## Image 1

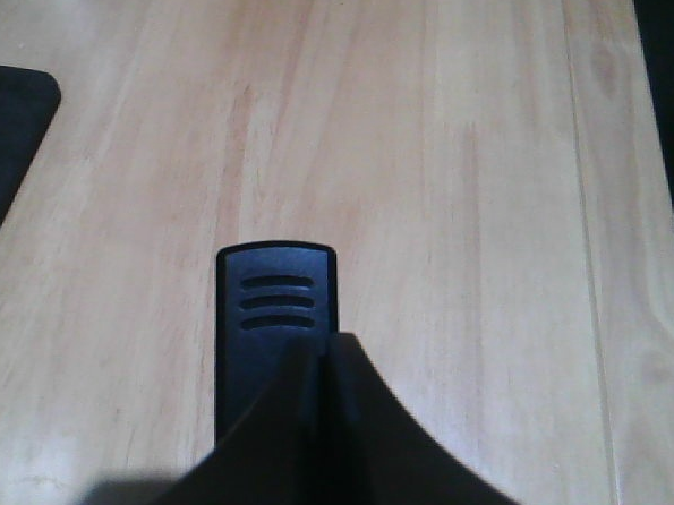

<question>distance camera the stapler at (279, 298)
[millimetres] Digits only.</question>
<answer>139</answer>
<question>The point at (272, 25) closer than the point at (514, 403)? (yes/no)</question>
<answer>No.</answer>
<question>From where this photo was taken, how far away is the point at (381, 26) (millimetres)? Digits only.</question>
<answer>312</answer>
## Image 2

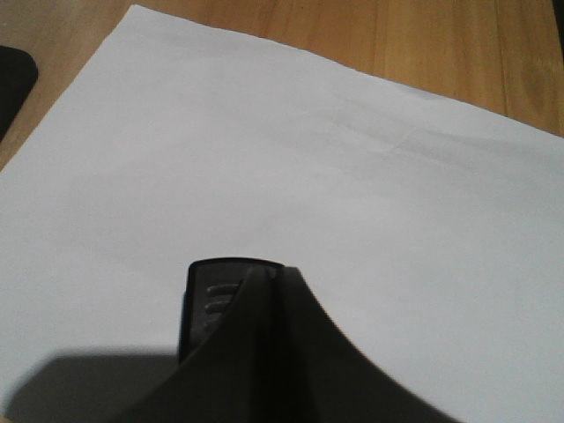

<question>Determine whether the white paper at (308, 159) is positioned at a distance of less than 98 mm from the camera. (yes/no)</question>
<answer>No.</answer>
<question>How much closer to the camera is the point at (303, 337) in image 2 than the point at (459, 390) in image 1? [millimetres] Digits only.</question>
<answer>134</answer>
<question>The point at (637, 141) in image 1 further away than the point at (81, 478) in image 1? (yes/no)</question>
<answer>Yes.</answer>
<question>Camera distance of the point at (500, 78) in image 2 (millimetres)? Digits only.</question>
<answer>258</answer>
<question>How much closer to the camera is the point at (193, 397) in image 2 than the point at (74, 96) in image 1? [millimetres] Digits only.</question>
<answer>221</answer>
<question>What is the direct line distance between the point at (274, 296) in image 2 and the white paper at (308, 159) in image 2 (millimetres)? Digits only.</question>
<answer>135</answer>
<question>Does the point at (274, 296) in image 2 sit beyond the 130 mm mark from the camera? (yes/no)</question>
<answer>No.</answer>
